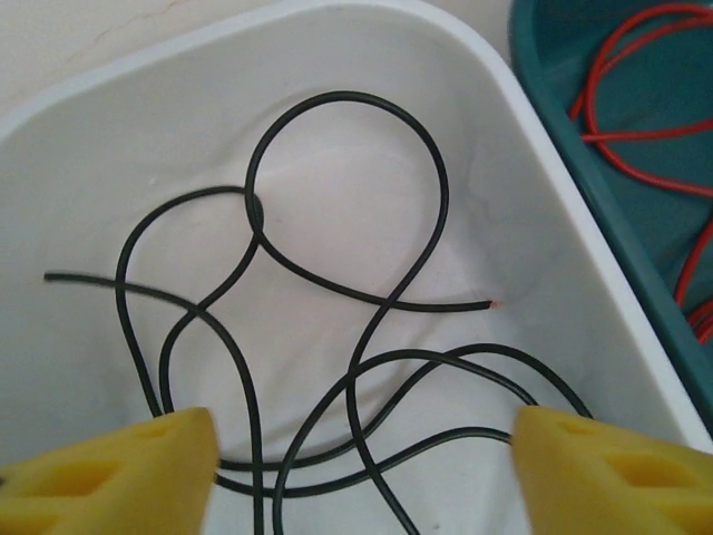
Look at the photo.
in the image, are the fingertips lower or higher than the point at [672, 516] higher
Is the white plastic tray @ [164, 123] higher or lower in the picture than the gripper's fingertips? higher
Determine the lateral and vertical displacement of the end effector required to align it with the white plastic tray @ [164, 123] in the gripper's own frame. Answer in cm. 6.5 cm left / 5.3 cm up
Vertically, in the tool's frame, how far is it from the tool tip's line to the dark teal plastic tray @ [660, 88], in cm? 6.1 cm up
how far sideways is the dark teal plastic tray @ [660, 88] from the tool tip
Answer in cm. 12.5 cm right
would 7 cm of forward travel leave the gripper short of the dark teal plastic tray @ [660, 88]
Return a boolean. true
